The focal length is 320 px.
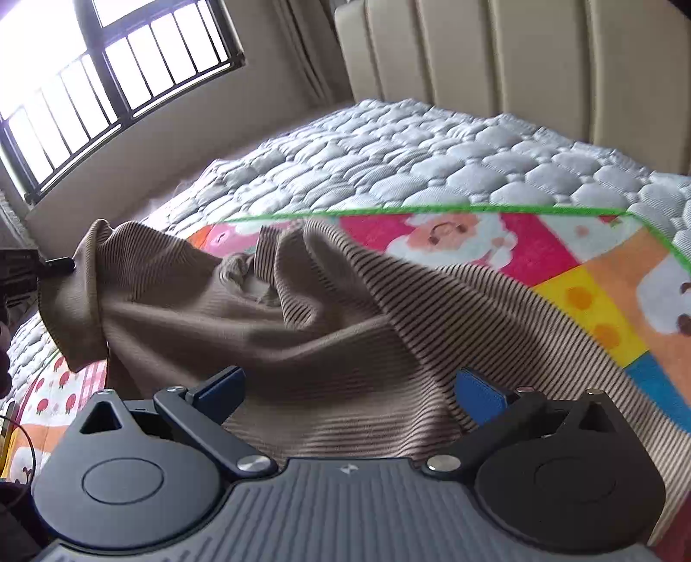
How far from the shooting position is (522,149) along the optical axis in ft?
1.301

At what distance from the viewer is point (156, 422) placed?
0.247 feet

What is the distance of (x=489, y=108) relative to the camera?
1.656 ft

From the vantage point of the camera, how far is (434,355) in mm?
132

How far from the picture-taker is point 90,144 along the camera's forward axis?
42.83 inches

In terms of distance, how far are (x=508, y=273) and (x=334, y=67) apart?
5.378 ft

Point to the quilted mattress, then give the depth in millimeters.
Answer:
(431, 160), 433 millimeters

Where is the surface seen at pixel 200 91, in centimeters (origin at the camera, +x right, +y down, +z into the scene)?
(-72.7, -98.2, 122.7)

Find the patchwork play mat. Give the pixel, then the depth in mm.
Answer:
[574, 277], 221 mm

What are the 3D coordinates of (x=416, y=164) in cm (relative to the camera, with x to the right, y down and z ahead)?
(9.8, -18.6, 43.5)

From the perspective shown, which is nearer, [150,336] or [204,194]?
[150,336]

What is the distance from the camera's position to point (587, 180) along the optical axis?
311mm

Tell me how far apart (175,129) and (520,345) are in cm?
167.9

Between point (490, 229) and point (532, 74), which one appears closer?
point (490, 229)

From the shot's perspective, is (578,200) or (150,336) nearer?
(150,336)

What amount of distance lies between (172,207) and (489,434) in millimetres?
761

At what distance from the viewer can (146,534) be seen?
0.104 ft

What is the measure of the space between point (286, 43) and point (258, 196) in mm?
1348

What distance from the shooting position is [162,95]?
46.35 inches
